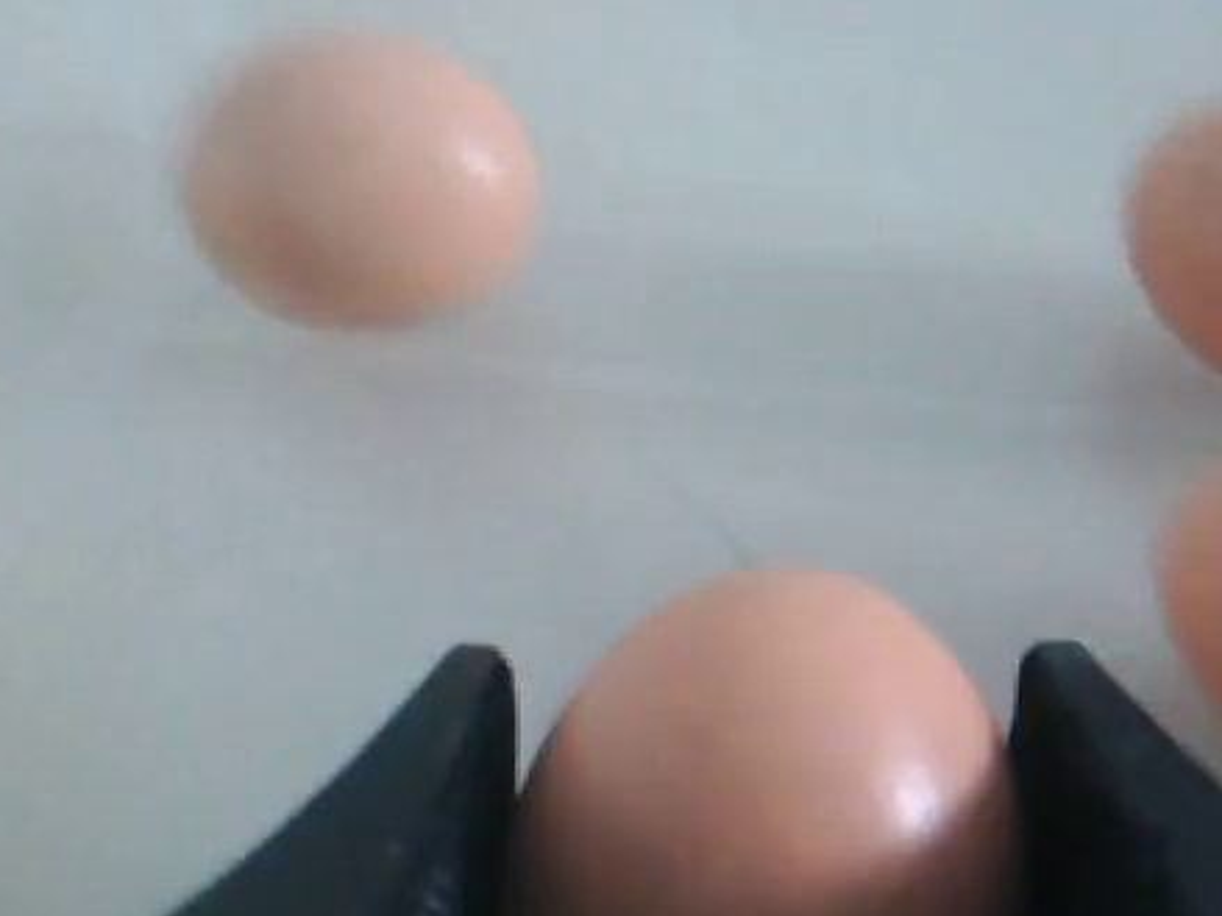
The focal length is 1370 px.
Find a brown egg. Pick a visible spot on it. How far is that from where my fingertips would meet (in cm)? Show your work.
Where the fingertips would meet: at (767, 743), depth ~ 12.0 cm
Brown egg: at (764, 875), depth ~ 8.9 cm
Ahead = object depth - fingertip depth = 8.9 - 12.0 = -3.1 cm
Right of the fingertips ~ 0.0 cm
Down from the fingertips ~ 0.0 cm
Total distance = sqrt(ahead**2 + right**2 + down**2) = sqrt((-3.1)**2 + 0.0**2 + 0.0**2) = 3.1 cm
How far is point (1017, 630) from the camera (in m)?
0.226
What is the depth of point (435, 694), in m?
0.106
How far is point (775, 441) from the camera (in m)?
0.256
